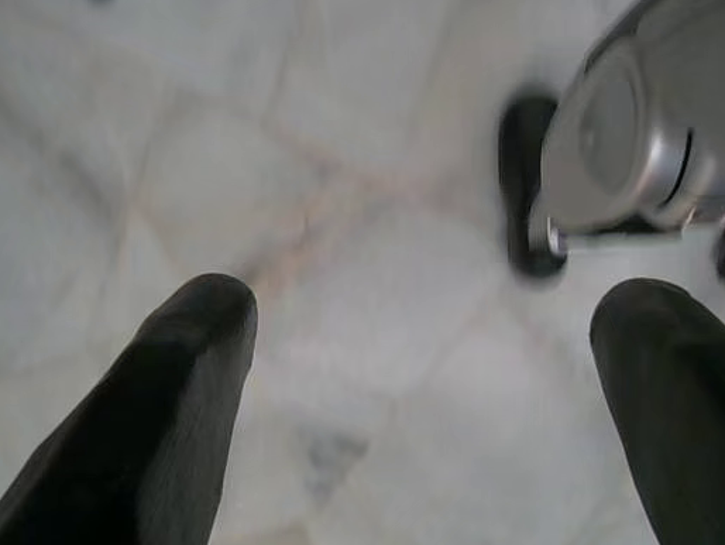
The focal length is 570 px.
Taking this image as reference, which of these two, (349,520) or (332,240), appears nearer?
(332,240)

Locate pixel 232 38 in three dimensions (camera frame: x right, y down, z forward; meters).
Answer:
(-0.130, -0.234, 0.579)

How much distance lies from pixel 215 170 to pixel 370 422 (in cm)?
33.8

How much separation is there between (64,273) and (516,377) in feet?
1.761

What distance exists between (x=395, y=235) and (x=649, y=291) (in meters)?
0.517

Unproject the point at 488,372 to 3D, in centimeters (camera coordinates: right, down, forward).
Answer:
(14.5, 11.4, 64.1)

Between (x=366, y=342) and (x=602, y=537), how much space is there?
383 mm

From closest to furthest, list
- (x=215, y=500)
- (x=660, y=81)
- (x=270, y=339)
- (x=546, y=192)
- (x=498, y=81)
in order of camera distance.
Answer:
(x=215, y=500) → (x=660, y=81) → (x=546, y=192) → (x=498, y=81) → (x=270, y=339)

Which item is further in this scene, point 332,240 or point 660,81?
point 332,240

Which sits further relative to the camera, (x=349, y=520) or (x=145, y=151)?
(x=349, y=520)

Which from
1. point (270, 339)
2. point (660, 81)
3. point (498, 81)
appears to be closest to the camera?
point (660, 81)

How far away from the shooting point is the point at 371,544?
2.355 feet

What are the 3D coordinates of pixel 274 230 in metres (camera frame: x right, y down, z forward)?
(-0.095, -0.045, 0.625)

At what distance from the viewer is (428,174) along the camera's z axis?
59.2 centimetres

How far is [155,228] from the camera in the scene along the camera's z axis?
64.0 centimetres

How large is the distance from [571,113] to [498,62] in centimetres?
26.5

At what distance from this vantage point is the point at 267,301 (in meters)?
0.647

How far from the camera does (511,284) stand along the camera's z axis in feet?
2.011

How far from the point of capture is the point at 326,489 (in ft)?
2.306

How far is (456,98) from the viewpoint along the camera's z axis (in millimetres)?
570

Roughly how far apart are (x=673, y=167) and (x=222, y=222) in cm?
48.0

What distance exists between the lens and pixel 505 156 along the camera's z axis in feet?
1.845

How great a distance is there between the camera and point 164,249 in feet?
2.117
